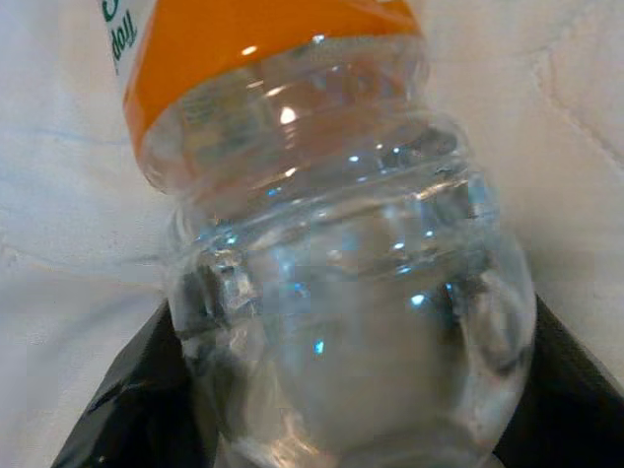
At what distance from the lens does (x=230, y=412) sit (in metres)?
0.07

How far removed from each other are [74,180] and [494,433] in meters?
0.11

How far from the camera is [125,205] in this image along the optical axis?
0.310 ft

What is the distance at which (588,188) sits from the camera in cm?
8.0

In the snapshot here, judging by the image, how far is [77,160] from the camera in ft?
0.36

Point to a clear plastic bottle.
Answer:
(340,295)

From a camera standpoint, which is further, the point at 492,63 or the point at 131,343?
the point at 492,63

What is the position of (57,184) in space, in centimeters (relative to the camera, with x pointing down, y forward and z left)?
(-1.3, 10.7, 6.8)

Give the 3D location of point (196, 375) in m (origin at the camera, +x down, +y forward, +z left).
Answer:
(0.024, 0.069, 0.020)

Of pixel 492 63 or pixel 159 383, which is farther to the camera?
pixel 492 63

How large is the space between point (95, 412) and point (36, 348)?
0.151 feet

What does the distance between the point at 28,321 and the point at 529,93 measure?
132 mm

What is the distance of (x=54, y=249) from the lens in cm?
10.5

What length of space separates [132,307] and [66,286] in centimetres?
2.5

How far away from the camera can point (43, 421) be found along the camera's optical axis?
0.10m

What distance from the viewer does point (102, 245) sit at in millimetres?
100

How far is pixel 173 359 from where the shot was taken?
0.225 ft
